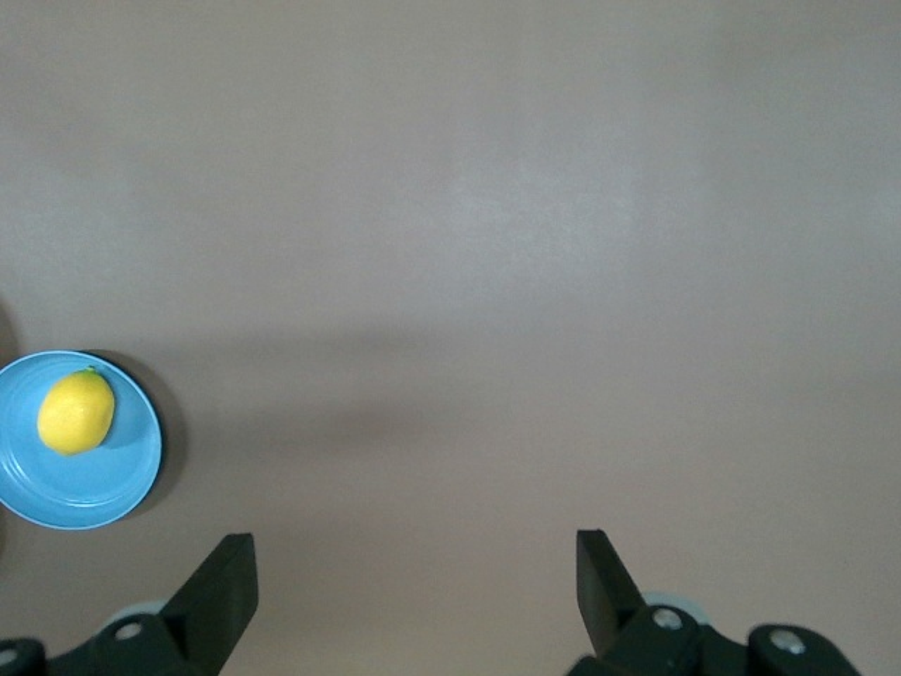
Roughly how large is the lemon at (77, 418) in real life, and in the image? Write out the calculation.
True span ≈ 7.6 cm
Edge pixels: (59, 381), (92, 448)
Apparent span = sqrt((92 - 59)^2 + (448 - 381)^2) = 75 px
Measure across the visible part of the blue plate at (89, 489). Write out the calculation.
True span ≈ 19.6 cm
Edge pixels: (80, 352), (80, 528)
Apparent span = 528 - 352 = 176 px
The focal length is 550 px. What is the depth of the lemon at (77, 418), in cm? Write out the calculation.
Depth = focal length * true span / apparent span = 550 * 7.6 / 75 = 55.7 cm
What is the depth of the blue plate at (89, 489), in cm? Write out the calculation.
Depth = focal length * true span / apparent span = 550 * 19.6 / 176 = 61.2 cm
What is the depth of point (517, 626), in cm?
64.5
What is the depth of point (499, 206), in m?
0.59
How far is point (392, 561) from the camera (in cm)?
63.2
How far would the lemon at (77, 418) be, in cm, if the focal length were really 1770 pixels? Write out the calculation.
Depth = focal length * true span / apparent span = 1770 * 7.6 / 75 = 179.4 cm
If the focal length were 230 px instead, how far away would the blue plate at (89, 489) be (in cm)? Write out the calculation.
Depth = focal length * true span / apparent span = 230 * 19.6 / 176 = 25.6 cm
